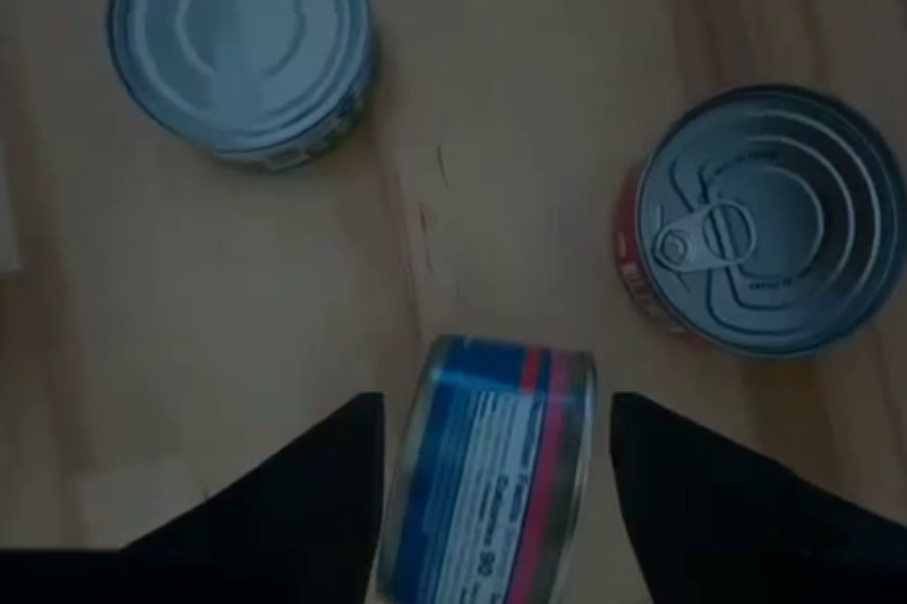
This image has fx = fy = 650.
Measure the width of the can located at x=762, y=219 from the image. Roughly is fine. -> I'd put it at 9 cm.
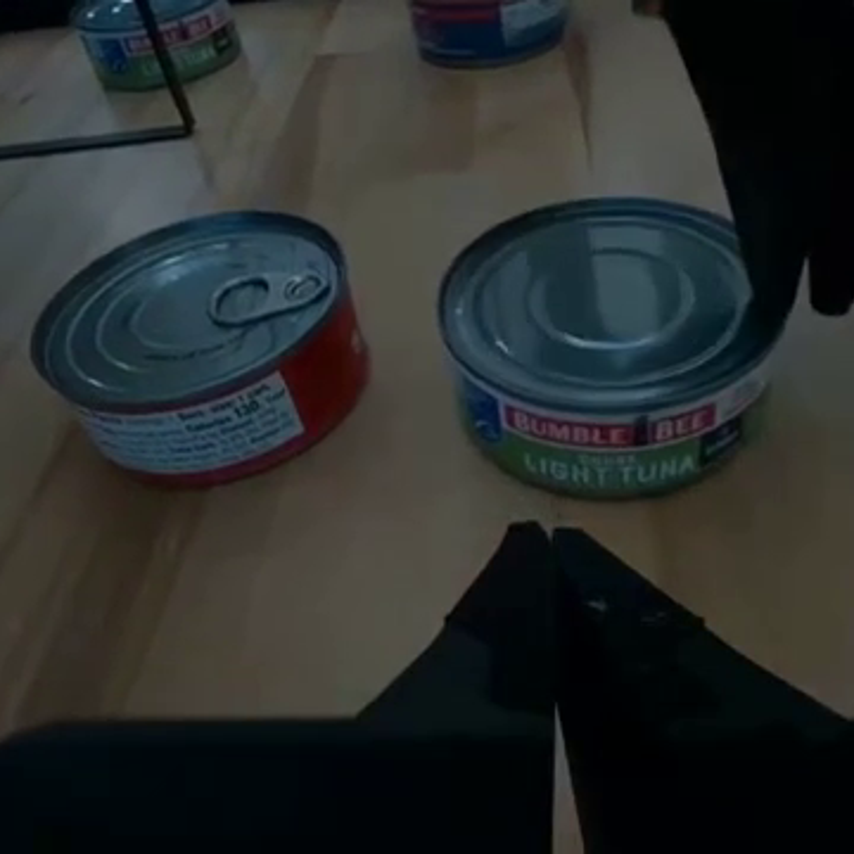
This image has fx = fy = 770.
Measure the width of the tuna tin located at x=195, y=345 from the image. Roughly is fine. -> I'd put it at 7 cm.
